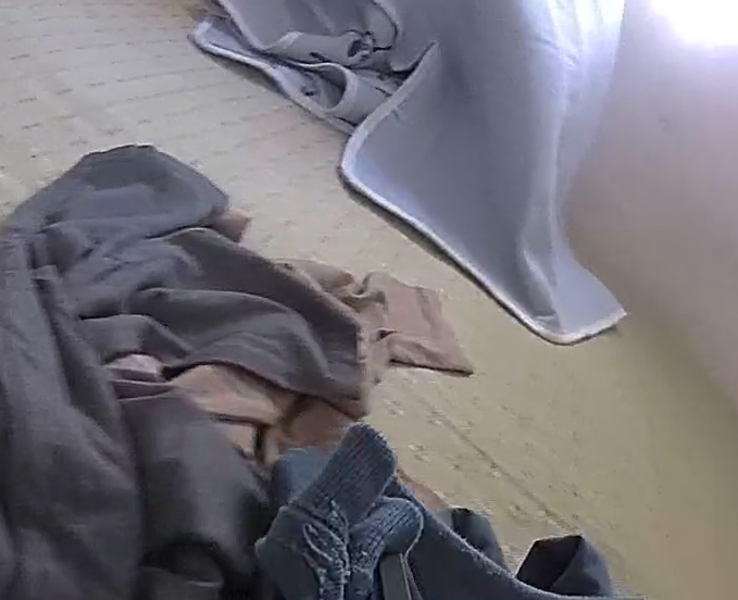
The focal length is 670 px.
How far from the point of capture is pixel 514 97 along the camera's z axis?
864mm

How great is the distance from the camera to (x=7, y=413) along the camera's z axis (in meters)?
0.18

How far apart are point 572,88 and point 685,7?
0.48 metres

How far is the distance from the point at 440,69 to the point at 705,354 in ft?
2.82

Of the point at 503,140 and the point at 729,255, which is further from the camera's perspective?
the point at 729,255

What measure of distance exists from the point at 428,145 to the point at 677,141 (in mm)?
622

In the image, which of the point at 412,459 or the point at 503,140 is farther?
the point at 503,140

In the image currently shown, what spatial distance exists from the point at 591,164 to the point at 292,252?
911 mm

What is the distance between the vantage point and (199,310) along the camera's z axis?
0.34 metres

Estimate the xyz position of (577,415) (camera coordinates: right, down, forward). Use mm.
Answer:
(227, 120, 694)

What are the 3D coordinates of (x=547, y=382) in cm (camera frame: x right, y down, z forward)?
(19.2, 8.5, 70.1)

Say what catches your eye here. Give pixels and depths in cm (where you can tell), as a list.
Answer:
- tan garment (401, 334)
- pale blue blanket (488, 62): 88.5 cm

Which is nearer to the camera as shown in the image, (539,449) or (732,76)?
(539,449)

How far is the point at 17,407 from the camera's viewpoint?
0.600 ft

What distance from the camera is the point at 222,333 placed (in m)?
0.33

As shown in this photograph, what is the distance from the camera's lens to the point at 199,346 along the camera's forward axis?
0.32 meters

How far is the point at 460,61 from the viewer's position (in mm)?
928

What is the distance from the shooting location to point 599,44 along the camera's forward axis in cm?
98.3
